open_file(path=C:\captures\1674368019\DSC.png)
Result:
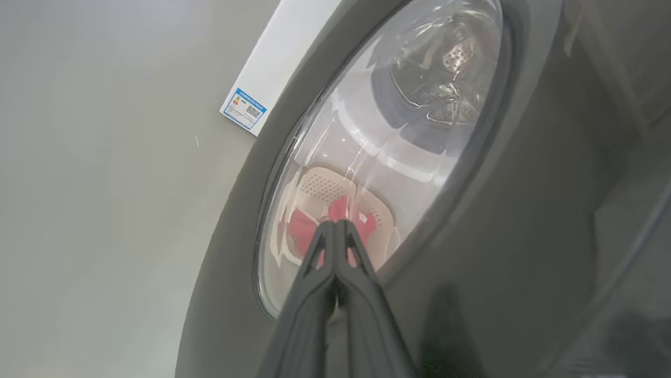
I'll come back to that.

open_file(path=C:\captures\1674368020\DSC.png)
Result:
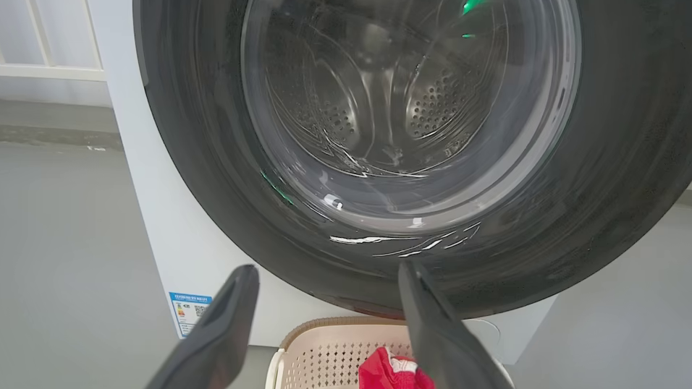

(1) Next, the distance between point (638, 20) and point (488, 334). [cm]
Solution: 42.0 centimetres
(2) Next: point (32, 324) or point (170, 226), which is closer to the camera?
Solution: point (170, 226)
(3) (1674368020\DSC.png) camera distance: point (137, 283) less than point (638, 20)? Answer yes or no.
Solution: no
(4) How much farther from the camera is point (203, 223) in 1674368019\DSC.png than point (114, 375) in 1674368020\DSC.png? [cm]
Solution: 15.7 centimetres
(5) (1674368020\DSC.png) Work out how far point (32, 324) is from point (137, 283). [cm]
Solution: 17.5 centimetres
